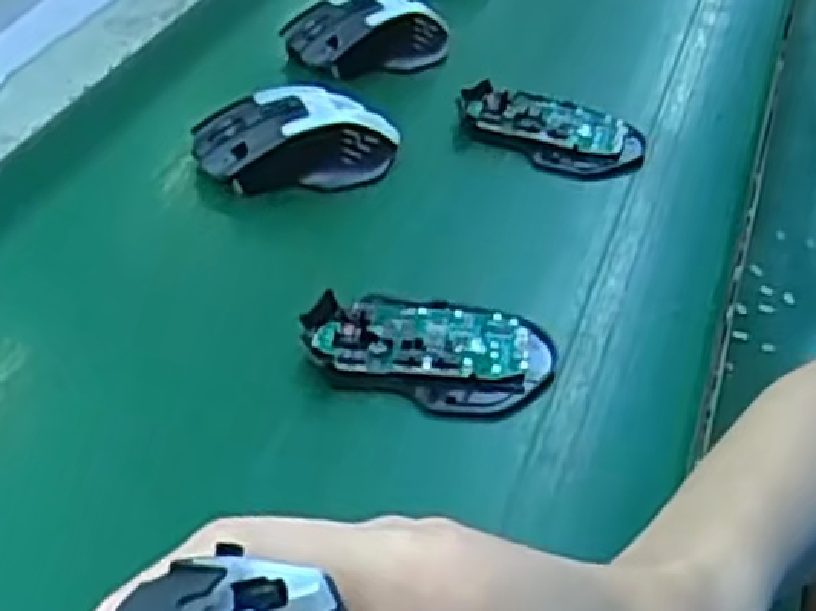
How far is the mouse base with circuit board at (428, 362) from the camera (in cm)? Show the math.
Edge pixels: (301, 331), (554, 377)
Actual span ≈ 11.8 cm
Apparent span = √((554 - 301)² + (377 - 331)²) = 257 px
Focal length ≈ 1130 px
Distance from the camera = focal length · actual span / apparent span = 1130 · 11.8 / 257 = 51.9 cm
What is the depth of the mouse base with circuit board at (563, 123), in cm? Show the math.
Edge pixels: (457, 109), (644, 159)
Actual span ≈ 11.5 cm
Apparent span = √((644 - 457)² + (159 - 109)²) = 194 px
Distance from the camera = focal length · actual span / apparent span = 1130 · 11.5 / 194 = 67.0 cm
